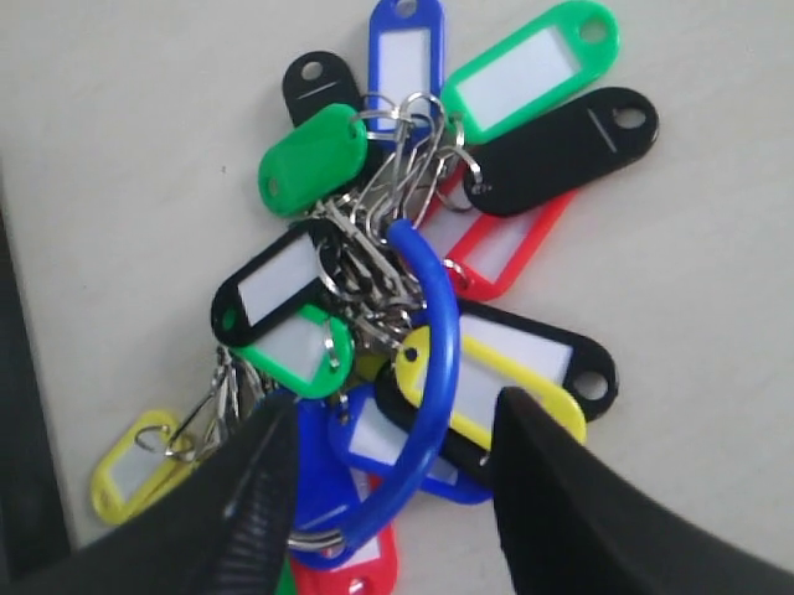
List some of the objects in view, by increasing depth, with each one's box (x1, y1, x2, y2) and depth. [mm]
1. black key tag: [464, 88, 659, 217], 144 mm
2. black key tag: [373, 363, 490, 487], 144 mm
3. yellow key tag: [395, 327, 587, 450], 145 mm
4. black key tag: [459, 300, 619, 421], 145 mm
5. green key tag: [440, 1, 619, 145], 152 mm
6. blue key tag: [328, 384, 491, 505], 154 mm
7. green key tag: [233, 305, 355, 399], 156 mm
8. red key tag: [419, 167, 576, 301], 156 mm
9. blue key tag: [294, 400, 360, 531], 157 mm
10. yellow key tag: [354, 353, 388, 382], 161 mm
11. black key tag: [211, 219, 335, 347], 161 mm
12. green key tag: [258, 104, 368, 217], 165 mm
13. blue key tag: [367, 0, 444, 133], 173 mm
14. black key tag: [282, 51, 364, 126], 180 mm
15. yellow key tag: [91, 410, 194, 526], 209 mm

